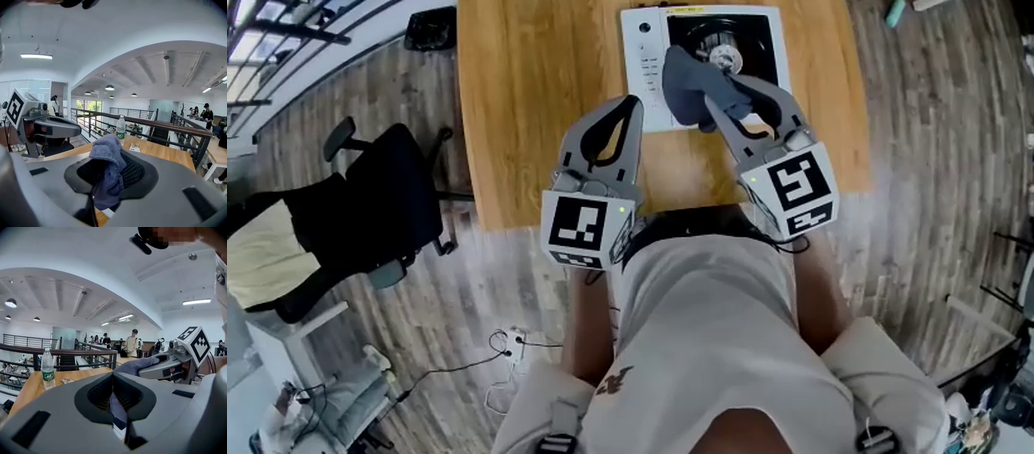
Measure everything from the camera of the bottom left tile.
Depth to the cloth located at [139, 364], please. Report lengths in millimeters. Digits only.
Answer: 155
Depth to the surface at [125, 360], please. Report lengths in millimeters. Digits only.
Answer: 1539
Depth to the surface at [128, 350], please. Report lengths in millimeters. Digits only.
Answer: 2128
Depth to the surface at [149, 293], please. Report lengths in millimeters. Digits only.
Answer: 2256
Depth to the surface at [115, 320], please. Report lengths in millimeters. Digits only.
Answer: 4781
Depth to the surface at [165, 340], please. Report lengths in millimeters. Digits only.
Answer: 3248
